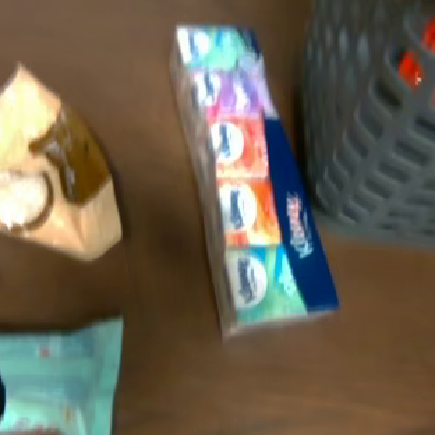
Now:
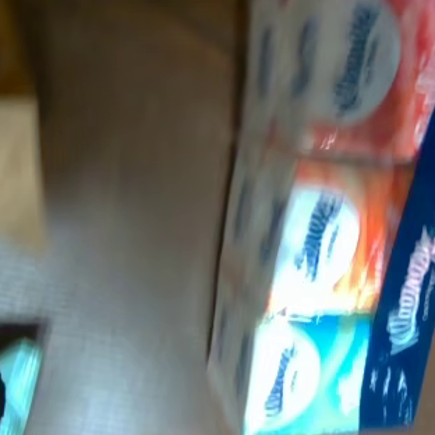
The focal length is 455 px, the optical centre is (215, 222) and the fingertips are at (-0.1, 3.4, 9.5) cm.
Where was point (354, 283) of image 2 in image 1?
[265, 227]
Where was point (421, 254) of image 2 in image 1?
[291, 206]
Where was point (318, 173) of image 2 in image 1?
[226, 181]
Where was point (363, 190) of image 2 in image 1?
[249, 185]
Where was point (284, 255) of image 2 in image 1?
[225, 219]
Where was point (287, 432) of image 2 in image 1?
[261, 310]
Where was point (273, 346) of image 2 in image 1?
[235, 261]
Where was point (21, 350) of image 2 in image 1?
[107, 323]
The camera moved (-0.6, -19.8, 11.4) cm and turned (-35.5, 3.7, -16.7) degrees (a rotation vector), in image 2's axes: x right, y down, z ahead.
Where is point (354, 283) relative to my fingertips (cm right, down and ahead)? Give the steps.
In image 1: (265, 227)
Lens distortion: small
With the camera's turn undone = (265, 227) rotated by (35.5, -3.7, 16.7) degrees = (285, -75)
Disparity in y = -75 − 283 = -358 px
Pixels from centre = -75 − 222 = -297 px
Depth = (focal length × move down − pixels from centre × move ahead) ÷ disparity = (455 × (-19.8) − (-297) × 11.4) ÷ (-358) = (-9009 − (-3385.8)) ÷ (-358) = -5623.2 ÷ (-358) = 15.7 cm
Right of the camera = (x − centre x) × depth ÷ focal length = (354 − 215) × 15.7 ÷ 455 = 4.8 cm
Down from the camera = (y − centre y) × depth ÷ focal length = (283 − 222) × 15.7 ÷ 455 = 2.1 cm
From the fingertips = (right, down, depth) − fingertips = (4.8, 2.1, 15.7) − (-0.1, 3.4, 9.5) = (4.9, -1.3, 6.2) cm
Is that point where the fingertips would close? no
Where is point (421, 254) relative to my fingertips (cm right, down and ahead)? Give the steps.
In image 1: (291, 206)
Lens distortion: small
With the camera's turn undone = (291, 206) rotated by (35.5, -3.7, 16.7) degrees = (325, -93)
Disparity in y = -93 − 254 = -347 px
Pixels from centre = -93 − 222 = -315 px
Depth = (focal length × move down − pixels from centre × move ahead) ÷ disparity = (455 × (-19.8) − (-315) × 11.4) ÷ (-347) = (-9009 − (-3591)) ÷ (-347) = -5418 ÷ (-347) = 15.6 cm
Right of the camera = (x − centre x) × depth ÷ focal length = (421 − 215) × 15.6 ÷ 455 = 7.1 cm
Down from the camera = (y − centre y) × depth ÷ focal length = (254 − 222) × 15.6 ÷ 455 = 1.1 cm
From the fingertips = (right, down, depth) − fingertips = (7.1, 1.1, 15.6) − (-0.1, 3.4, 9.5) = (7.2, -2.3, 6.1) cm
Is that point where the fingertips would close? no
